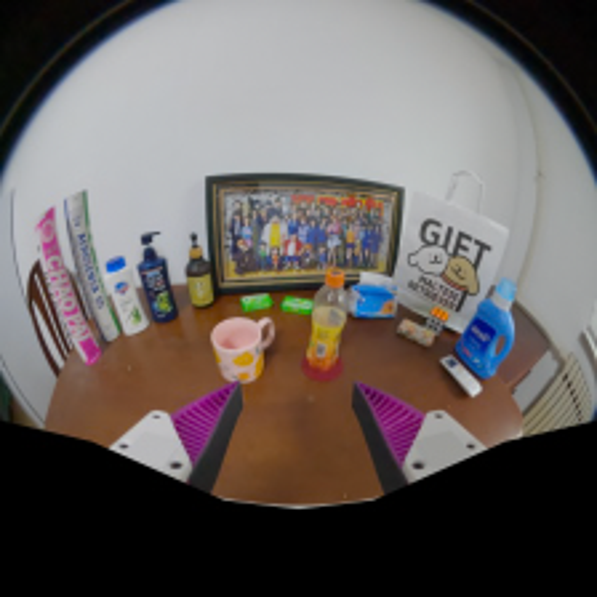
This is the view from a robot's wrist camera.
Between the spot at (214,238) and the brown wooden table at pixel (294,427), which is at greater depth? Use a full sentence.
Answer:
Of the spot at (214,238) and the brown wooden table at pixel (294,427), the more remote from the camera is the spot at (214,238).
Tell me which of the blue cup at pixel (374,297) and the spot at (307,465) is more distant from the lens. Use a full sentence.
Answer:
For the blue cup at pixel (374,297) versus the spot at (307,465), the deeper object is the blue cup at pixel (374,297).
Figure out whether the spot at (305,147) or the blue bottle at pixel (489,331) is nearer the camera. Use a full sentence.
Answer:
Between the spot at (305,147) and the blue bottle at pixel (489,331), the nearer to the camera turns out to be the blue bottle at pixel (489,331).
